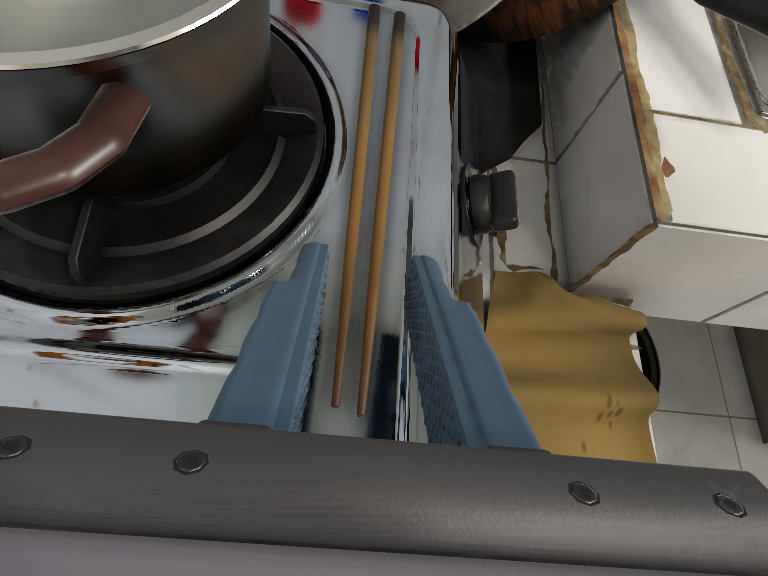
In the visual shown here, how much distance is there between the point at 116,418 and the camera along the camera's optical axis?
0.243 feet

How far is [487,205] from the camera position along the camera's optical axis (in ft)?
1.02

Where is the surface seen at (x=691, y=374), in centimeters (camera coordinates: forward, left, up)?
(114.0, -72.7, -20.5)

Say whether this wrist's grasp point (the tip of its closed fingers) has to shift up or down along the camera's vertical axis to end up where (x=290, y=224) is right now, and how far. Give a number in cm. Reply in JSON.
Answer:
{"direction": "up", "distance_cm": 2.9}

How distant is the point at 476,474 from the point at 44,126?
18.9 centimetres

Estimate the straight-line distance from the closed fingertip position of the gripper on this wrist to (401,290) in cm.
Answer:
4.8

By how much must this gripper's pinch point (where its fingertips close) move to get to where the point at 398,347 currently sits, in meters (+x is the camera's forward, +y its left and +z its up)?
(0.031, -0.014, -0.035)

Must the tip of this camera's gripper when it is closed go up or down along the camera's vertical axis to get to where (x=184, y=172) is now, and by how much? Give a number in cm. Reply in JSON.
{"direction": "up", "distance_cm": 4.8}

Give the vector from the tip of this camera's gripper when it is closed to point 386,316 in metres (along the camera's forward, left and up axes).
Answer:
(0.037, -0.008, -0.020)

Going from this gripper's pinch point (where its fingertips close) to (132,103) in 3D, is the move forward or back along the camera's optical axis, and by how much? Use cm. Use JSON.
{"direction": "back", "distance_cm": 4.9}

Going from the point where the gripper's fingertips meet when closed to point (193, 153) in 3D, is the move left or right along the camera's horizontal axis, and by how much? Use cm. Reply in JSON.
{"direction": "left", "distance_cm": 7.8}

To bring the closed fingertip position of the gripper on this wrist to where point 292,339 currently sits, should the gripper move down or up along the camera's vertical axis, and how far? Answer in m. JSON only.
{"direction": "down", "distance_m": 0.019}

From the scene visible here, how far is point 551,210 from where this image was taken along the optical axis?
15.95 inches

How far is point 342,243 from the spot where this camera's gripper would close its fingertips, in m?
0.06

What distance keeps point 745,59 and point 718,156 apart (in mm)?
103

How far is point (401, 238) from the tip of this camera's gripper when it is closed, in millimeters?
63

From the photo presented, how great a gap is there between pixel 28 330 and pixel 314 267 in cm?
14.5

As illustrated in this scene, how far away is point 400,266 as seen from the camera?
25.8 cm

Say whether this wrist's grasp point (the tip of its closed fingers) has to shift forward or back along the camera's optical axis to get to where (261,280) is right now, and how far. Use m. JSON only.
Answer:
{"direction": "forward", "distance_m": 0.035}

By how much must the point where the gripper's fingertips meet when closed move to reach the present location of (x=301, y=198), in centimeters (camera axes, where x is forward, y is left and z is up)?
(5.4, 3.8, 4.3)
